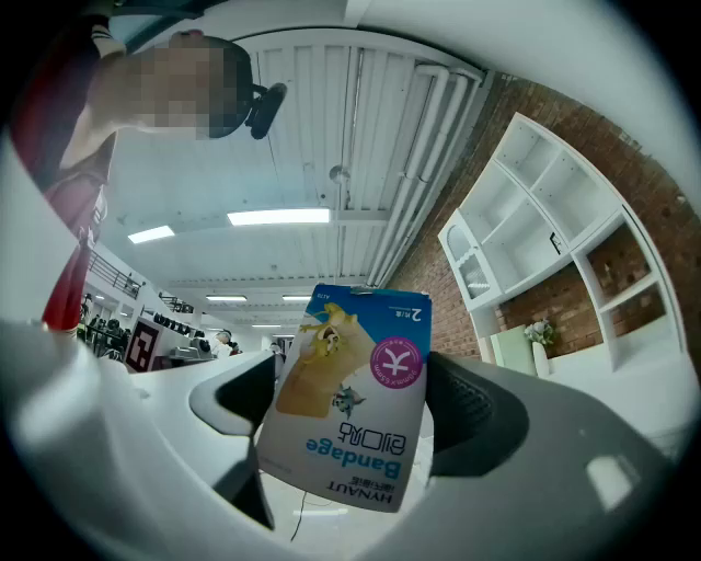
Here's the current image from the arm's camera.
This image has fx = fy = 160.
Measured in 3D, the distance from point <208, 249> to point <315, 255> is 2.20 meters.
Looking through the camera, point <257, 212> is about 1.67 meters away.
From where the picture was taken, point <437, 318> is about 1.84 meters away.
